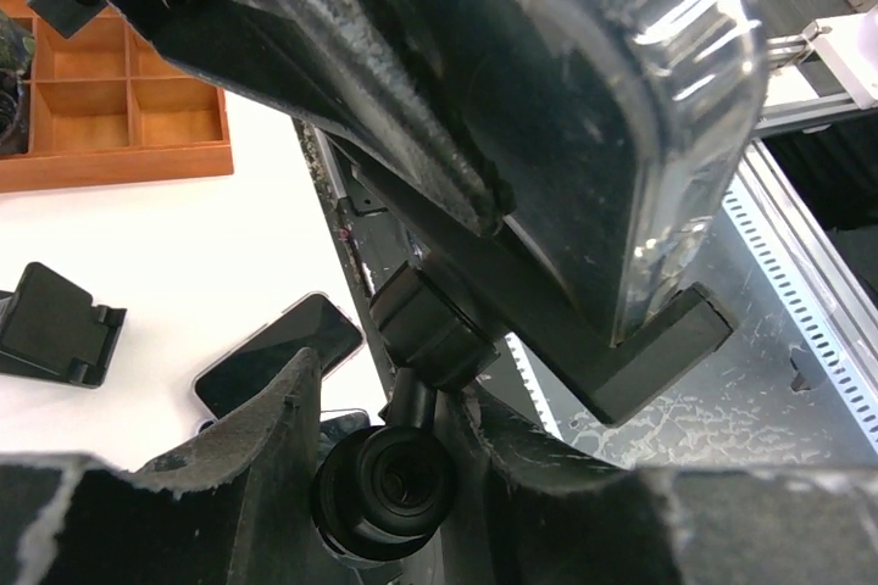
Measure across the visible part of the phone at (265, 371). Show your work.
Real size ≈ 14.3 cm
Opposite edges: (211, 411), (344, 315)
Apparent size = √((344 - 211)² + (411 - 315)²) = 164 px
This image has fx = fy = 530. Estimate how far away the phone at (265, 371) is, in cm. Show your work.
Depth = focal length · real size / apparent size = 530 · 14.3 / 164 = 46.2 cm
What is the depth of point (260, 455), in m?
0.077
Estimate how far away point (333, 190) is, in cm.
56.6
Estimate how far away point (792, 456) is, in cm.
53.5
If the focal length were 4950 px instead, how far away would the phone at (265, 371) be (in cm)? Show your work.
Depth = focal length · real size / apparent size = 4950 · 14.3 / 164 = 431.6 cm
